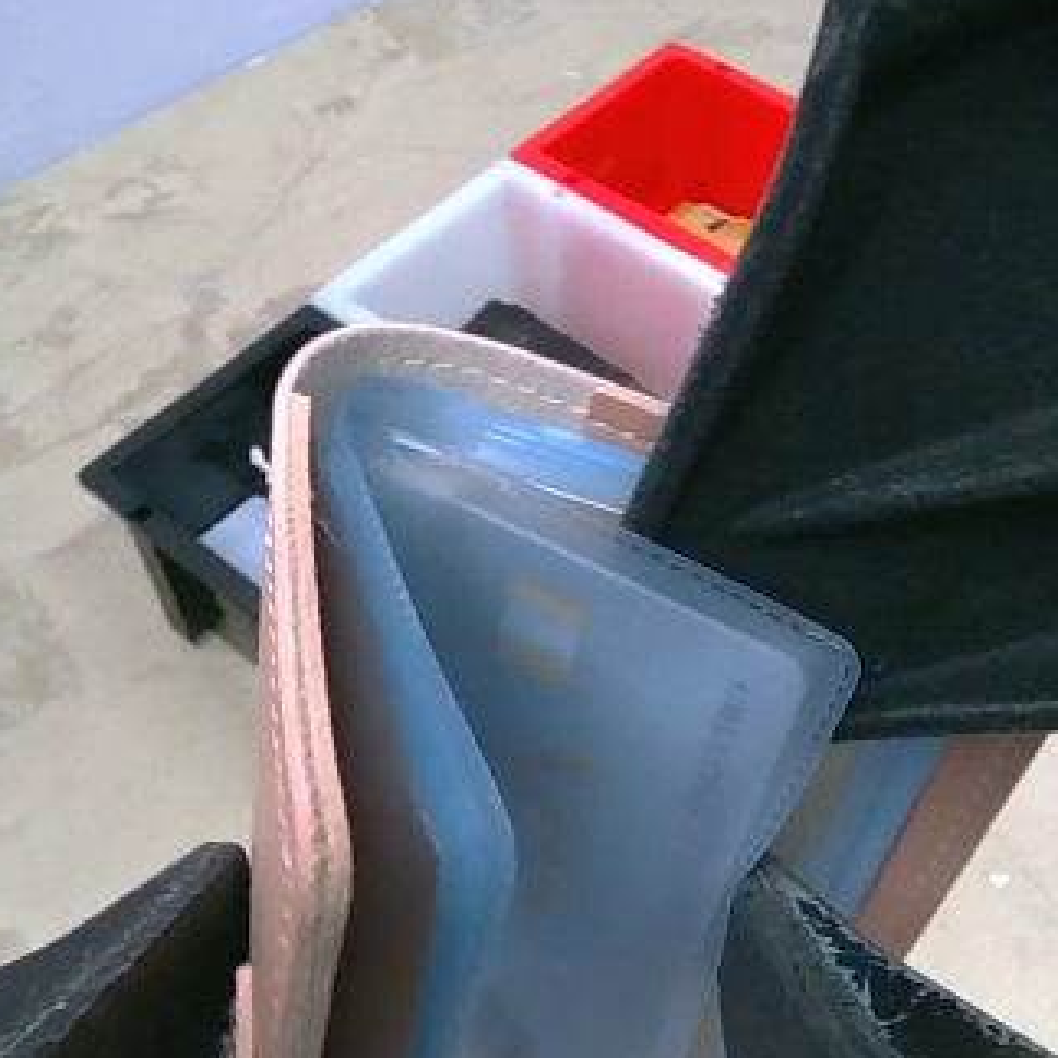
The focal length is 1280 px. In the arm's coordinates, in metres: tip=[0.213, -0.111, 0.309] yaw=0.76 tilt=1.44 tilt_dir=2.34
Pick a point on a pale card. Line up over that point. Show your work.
Pale card: at (548, 650)
Where the gripper would land: (486, 877)
Offset right in the picture ~ 0.008 m
Offset up in the picture ~ 0.011 m
Picture right, in the arm's axes = (cos(yaw), sin(yaw)) = (cos(0.76), sin(0.76)) = (0.725, 0.689)
Picture up, in the arm's axes = (-sin(yaw), cos(yaw)) = (-0.689, 0.725)
Move = offset right * picture right + offset up * picture up = 0.008 * (0.725, 0.689) + 0.011 * (-0.689, 0.725) = (-0.002, 0.013) m
Target = tip + move = (0.213, -0.111) + (-0.002, 0.013) = (0.211, -0.098) m
Length of the move = sqrt((-0.002)**2 + 0.013**2) = 0.013 m
Lined up already (within 0.02 m)? 0.013 < 0.02, so yes
